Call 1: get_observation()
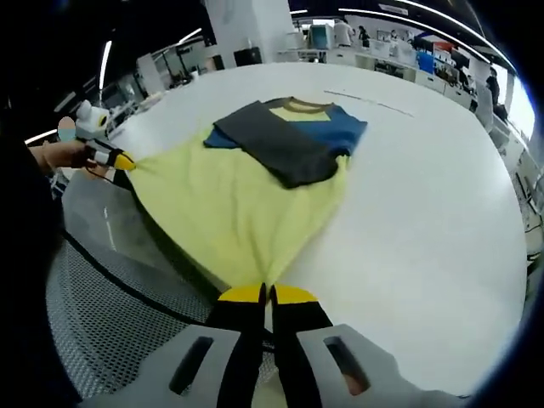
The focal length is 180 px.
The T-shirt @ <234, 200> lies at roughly 23.4 cm from the camera.
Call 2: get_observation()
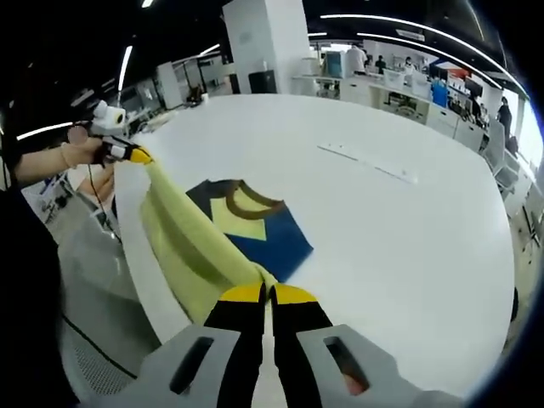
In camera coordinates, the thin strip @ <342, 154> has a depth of 45.2 cm.
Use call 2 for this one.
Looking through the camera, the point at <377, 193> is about 33.1 cm away.
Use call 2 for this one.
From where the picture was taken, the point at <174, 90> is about 473.9 cm away.
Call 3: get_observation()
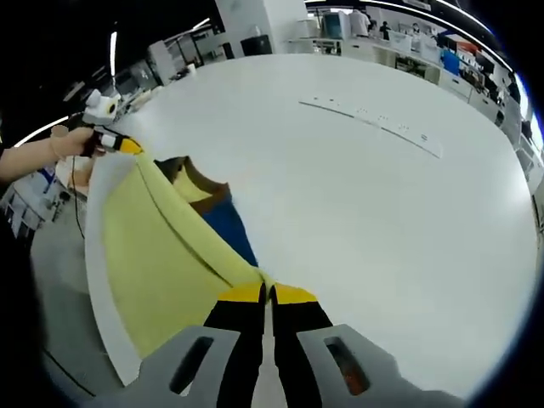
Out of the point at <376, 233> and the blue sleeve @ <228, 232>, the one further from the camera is the blue sleeve @ <228, 232>.
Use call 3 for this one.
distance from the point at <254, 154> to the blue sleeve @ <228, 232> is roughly 12.9 cm
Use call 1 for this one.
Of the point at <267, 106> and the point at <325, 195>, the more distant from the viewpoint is the point at <267, 106>.
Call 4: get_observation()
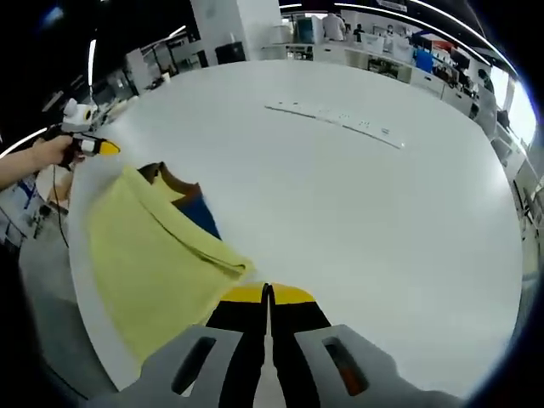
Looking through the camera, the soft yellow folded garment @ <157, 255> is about 17.8 cm away.
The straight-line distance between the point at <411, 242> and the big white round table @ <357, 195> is 8.7 cm.
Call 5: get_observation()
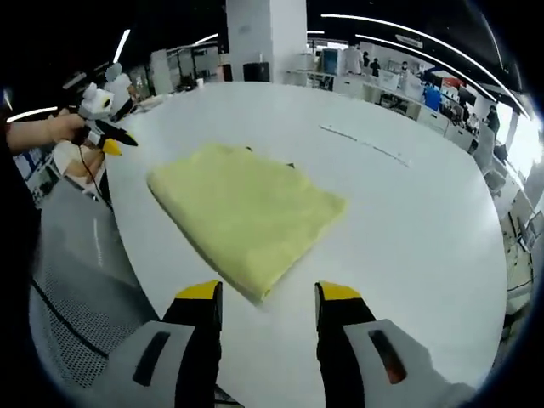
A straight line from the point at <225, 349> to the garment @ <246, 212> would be 19.2 cm long.
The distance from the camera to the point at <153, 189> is 32.3 cm.
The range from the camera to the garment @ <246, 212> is 27.0 cm.
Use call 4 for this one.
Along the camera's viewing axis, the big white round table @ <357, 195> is 19.6 cm out.
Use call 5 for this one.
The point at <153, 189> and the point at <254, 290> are 29.6 cm apart.
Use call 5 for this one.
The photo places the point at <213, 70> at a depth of 437.0 cm.
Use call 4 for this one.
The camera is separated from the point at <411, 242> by 14.8 cm.
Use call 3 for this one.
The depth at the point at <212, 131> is 33.1 cm.
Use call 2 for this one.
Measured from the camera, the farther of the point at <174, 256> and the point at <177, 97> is the point at <177, 97>.
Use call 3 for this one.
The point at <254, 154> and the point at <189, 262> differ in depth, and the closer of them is the point at <189, 262>.
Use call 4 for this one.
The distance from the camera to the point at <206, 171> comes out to 26.1 cm.
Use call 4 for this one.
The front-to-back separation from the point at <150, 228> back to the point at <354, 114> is 10.3 cm.
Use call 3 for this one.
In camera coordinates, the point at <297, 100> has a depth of 33.5 cm.
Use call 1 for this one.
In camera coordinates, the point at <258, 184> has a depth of 24.9 cm.
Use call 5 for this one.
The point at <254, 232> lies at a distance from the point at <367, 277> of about 16.2 cm.
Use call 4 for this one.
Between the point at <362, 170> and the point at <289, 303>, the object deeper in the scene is the point at <362, 170>.
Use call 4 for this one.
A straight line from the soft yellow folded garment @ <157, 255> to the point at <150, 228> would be 4.7 cm long.
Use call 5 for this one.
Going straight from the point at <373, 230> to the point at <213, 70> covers 625.8 cm.
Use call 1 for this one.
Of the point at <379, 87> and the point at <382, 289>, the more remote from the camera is the point at <379, 87>.
